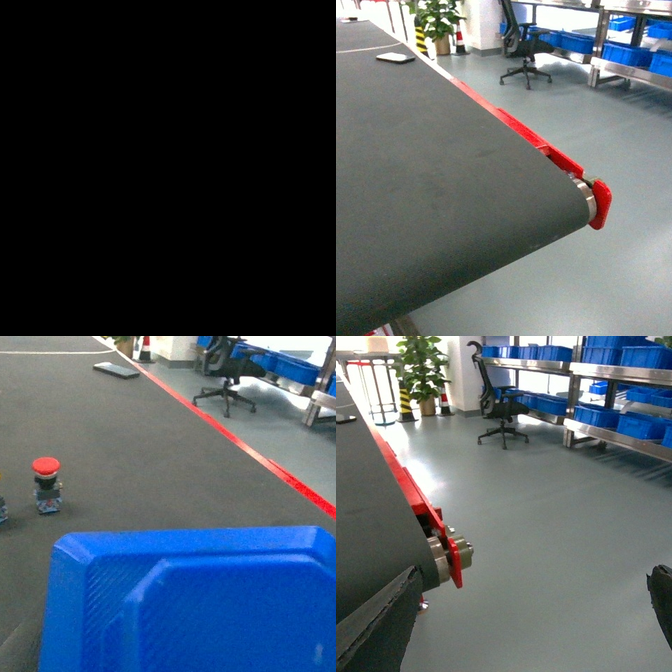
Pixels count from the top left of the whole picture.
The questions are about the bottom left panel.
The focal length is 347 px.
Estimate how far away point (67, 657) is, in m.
0.07
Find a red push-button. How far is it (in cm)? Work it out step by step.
Pixel: (45, 483)
Edges: (45, 457), (48, 514)
Apparent size = sqrt((48 - 45)**2 + (514 - 457)**2) = 57 px
Real size ~ 8.6 cm
Distance = focal length * real size / apparent size = 347 * 8.6 / 57 = 52.4 cm
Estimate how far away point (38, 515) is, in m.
0.51
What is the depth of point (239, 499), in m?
0.60
